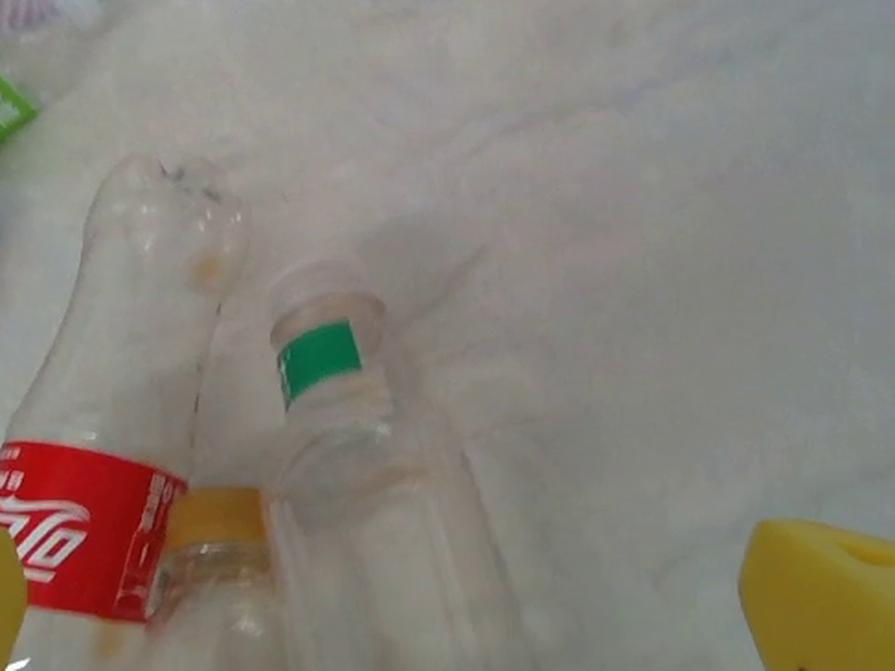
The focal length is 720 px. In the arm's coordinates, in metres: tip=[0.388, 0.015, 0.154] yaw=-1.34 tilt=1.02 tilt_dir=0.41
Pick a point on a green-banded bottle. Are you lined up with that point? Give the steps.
Green-banded bottle: pixel (340, 434)
Where the gripper would land if lowered straight down: (514, 644)
Offset right in the picture ≈ -0.040 m
Offset up in the picture ≈ 0.054 m
Picture right, in the arm's axes = (cos(yaw), sin(yaw)) = (cos(-1.34), sin(-1.34)) = (0.229, -0.973)
Picture up, in the arm's axes = (-sin(yaw), cos(yaw)) = (0.973, 0.229)
Move = offset right * picture right + offset up * picture up = -0.040 * (0.229, -0.973) + 0.054 * (0.973, 0.229) = (0.043, 0.051) m
Goal = tip + move = (0.388, 0.015) + (0.043, 0.051) = (0.431, 0.066) m
Distance to move = sqrt(0.043^2 + 0.051^2) = 0.067 m
Lined up (within 0.02 m)? 0.067 >= 0.02, so no
